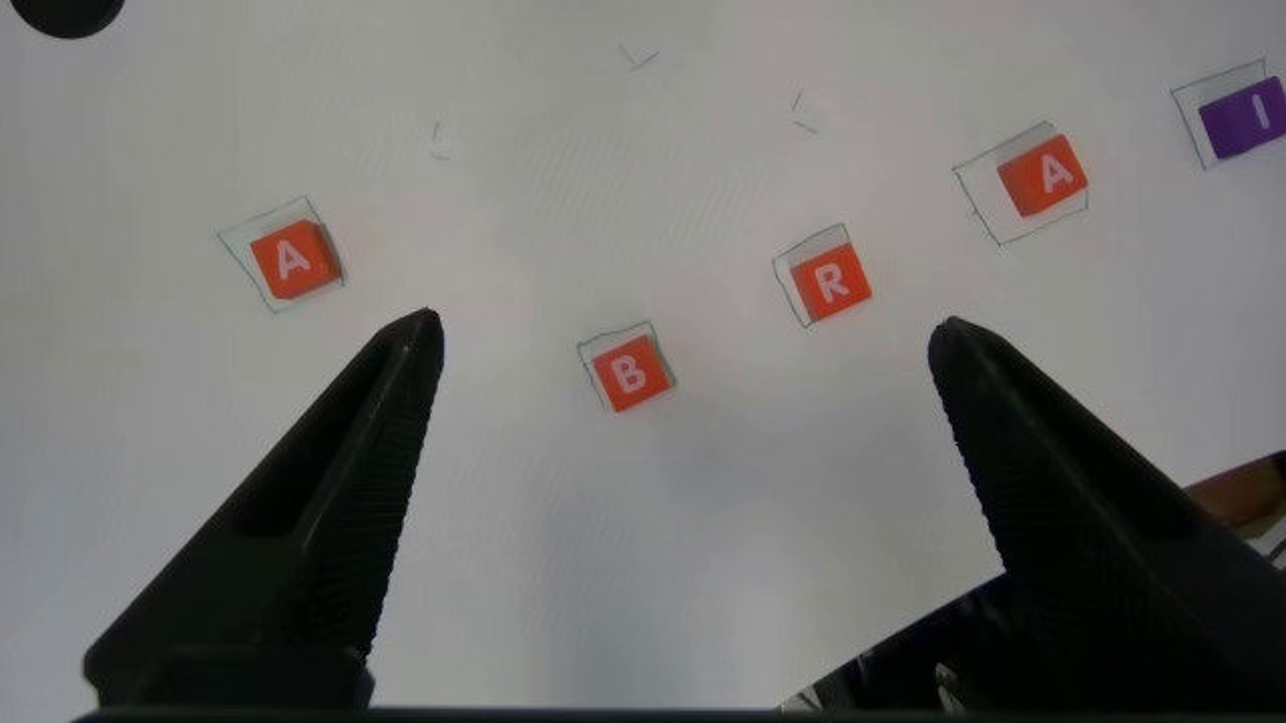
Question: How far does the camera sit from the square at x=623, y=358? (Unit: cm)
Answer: 31.8

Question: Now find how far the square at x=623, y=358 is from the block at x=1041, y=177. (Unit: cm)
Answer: 22.7

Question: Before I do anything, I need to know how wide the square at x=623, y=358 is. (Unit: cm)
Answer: 3.5

